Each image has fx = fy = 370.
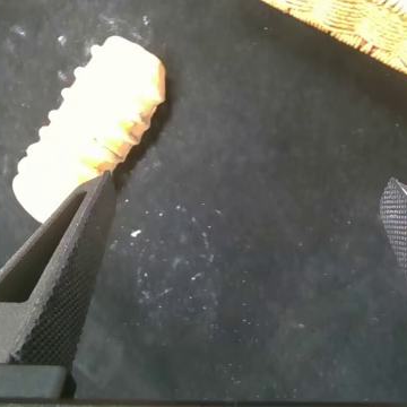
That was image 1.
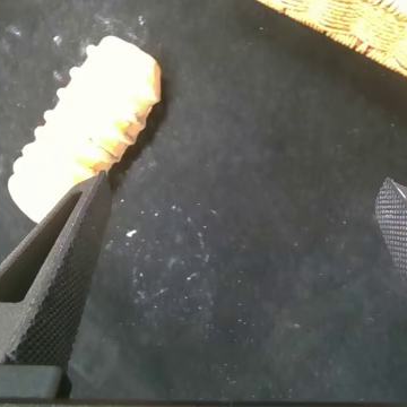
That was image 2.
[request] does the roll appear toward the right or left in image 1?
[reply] left
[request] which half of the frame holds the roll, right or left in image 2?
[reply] left
